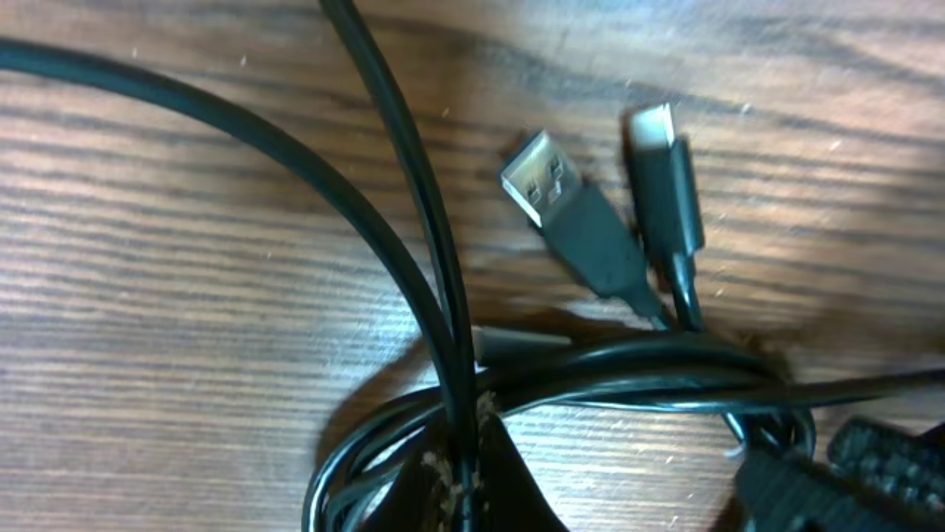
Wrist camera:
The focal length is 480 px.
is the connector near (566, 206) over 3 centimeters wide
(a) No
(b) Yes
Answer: a
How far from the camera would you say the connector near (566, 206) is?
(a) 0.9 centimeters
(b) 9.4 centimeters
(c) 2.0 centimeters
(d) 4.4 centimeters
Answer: b
